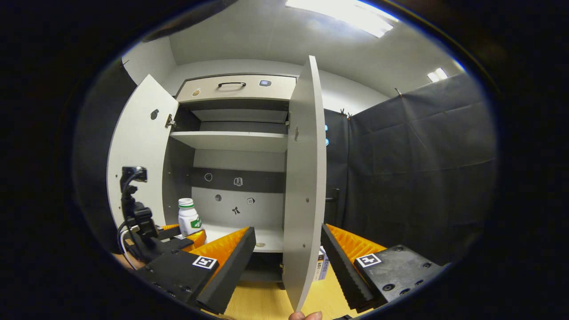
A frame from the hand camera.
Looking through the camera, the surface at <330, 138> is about 1.290 m away.
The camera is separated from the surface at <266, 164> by 0.761 m.
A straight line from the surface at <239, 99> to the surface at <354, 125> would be 1.217 m long.
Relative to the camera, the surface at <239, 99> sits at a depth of 0.481 m.
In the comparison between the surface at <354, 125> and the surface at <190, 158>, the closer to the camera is the surface at <190, 158>.
